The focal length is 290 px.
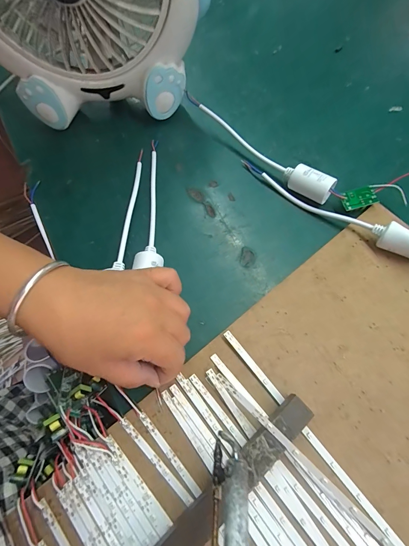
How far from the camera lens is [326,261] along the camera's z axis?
0.932 ft

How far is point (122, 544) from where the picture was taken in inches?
7.98

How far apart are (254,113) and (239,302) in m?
0.254

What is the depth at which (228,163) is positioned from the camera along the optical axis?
33.8 cm

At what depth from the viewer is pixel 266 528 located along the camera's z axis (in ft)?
0.671

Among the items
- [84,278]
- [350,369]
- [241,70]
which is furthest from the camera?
[241,70]

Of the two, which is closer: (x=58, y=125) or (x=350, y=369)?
(x=350, y=369)

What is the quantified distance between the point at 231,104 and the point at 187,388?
1.134 ft

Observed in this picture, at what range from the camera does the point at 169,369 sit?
21.4 cm

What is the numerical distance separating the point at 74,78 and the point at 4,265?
0.255 meters

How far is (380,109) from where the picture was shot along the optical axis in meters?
0.367

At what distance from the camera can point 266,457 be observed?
20.7cm

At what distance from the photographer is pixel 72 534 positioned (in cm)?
20.6

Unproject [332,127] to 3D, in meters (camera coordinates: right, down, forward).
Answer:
(0.160, -0.182, 0.359)

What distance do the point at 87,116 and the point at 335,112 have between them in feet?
1.063

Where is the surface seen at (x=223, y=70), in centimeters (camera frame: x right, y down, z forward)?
(2.7, -28.3, 40.0)

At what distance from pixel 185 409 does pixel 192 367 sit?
0.109 ft

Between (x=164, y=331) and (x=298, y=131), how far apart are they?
305 millimetres

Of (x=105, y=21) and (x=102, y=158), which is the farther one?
(x=102, y=158)

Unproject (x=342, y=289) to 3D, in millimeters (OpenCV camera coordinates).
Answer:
(132, 16, 274)

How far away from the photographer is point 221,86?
1.266 ft

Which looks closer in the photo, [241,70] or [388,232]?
[388,232]

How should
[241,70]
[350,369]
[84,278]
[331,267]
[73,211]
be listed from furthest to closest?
[241,70] > [73,211] > [331,267] > [350,369] > [84,278]
